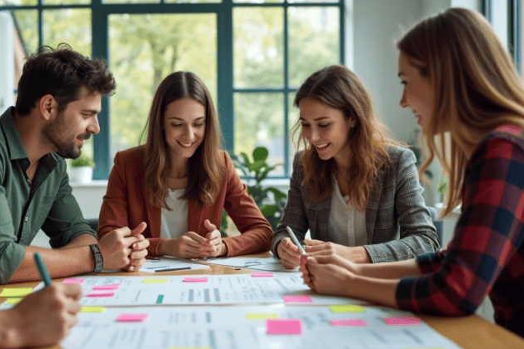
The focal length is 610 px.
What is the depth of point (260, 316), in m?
1.174
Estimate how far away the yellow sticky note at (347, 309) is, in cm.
123.2
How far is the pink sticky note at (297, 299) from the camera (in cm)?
133.6
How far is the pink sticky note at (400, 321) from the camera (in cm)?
112.5
